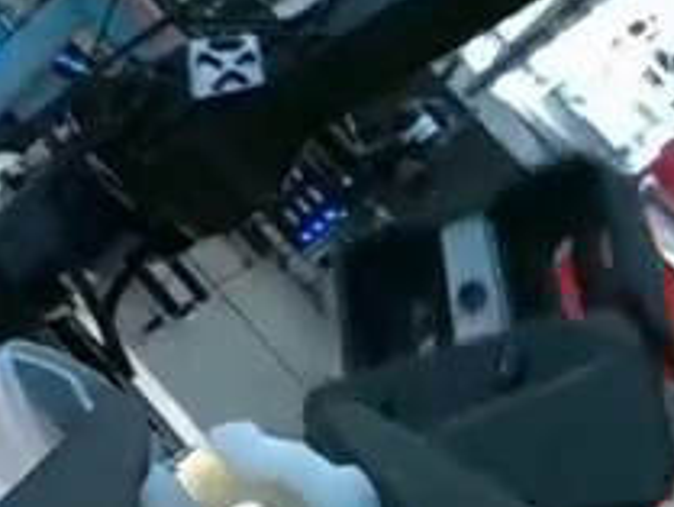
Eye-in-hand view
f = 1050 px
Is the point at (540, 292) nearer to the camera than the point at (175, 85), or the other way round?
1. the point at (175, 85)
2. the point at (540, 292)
2
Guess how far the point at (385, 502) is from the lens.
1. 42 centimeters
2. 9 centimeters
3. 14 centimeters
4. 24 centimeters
2
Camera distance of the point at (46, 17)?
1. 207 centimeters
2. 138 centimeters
1
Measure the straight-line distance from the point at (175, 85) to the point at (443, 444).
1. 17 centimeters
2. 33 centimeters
2
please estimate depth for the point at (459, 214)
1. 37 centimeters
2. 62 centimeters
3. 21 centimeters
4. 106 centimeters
3
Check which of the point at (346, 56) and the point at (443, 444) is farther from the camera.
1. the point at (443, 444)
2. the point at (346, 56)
2
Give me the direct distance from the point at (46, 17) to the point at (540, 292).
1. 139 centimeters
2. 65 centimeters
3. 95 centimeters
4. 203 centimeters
4
